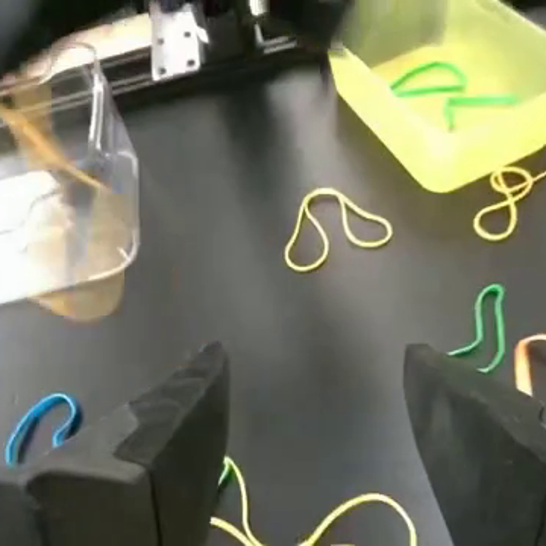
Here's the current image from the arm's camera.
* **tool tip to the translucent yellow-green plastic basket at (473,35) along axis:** 37.0 cm
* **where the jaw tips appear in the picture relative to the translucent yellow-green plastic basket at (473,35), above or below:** below
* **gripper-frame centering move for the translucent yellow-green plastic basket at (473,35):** 16.0 cm right; 10.8 cm up
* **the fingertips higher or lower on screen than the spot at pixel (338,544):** higher
